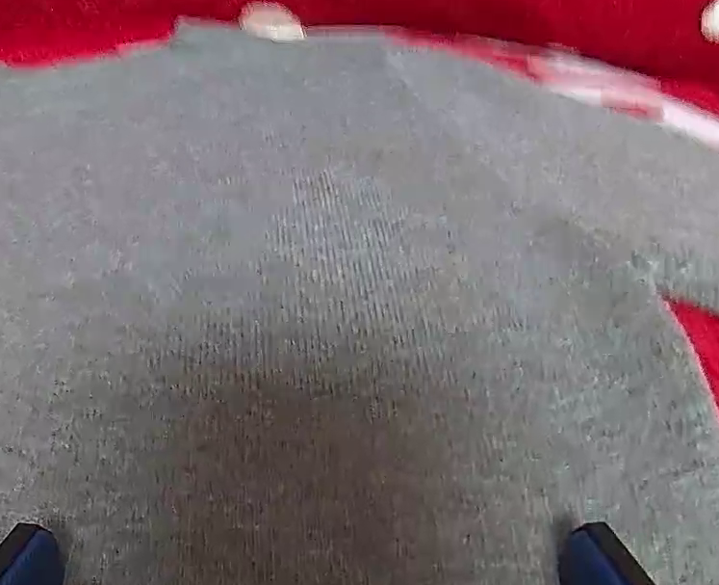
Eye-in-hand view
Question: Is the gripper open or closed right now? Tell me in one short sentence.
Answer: The gripper is open, with its two fingers spread wide apart.

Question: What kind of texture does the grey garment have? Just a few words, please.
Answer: fine vertical knit ribbing

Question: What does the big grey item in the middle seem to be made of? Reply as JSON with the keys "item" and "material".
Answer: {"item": "grey garment", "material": "knitted fabric"}

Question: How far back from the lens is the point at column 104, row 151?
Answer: 20.4 cm

